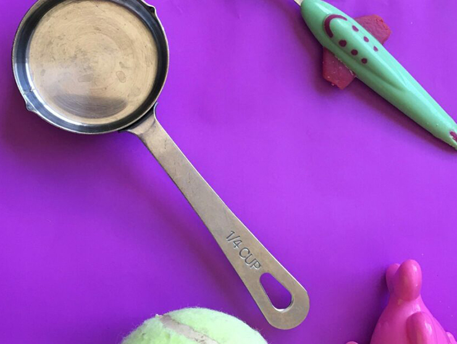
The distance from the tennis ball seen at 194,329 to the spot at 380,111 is 11.7 cm.
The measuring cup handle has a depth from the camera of 27.3 cm.
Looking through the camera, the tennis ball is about 25.1 cm away.
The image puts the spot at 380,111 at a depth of 29.5 cm.
